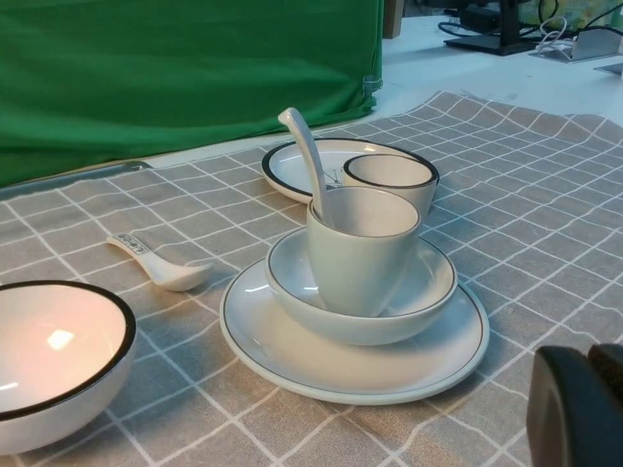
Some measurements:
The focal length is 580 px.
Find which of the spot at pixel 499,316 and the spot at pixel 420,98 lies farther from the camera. the spot at pixel 420,98
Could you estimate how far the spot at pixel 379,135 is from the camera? 808 mm
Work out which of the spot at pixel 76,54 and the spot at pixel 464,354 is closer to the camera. the spot at pixel 464,354
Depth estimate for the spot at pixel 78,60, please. 605 mm
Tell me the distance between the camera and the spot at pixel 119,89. 641 mm
